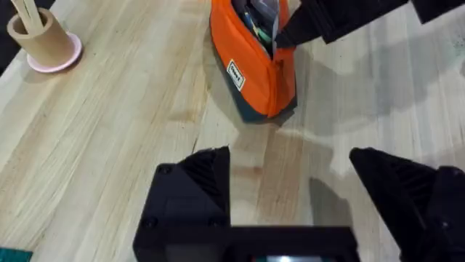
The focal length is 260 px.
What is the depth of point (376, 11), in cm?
15.4
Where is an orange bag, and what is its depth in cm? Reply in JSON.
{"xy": [260, 76], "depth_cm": 29.3}
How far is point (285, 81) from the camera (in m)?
0.296
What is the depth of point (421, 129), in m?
0.345
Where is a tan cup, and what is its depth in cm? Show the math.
Pixel: (49, 46)
Edge pixels: (27, 52), (57, 21)
Span in the image = √((57 - 27)² + (52 - 21)²) = 43 px
Actual span ≈ 5.8 cm
Depth = focal length · actual span / span in the image = 260 · 5.8 / 43 = 35.1 cm
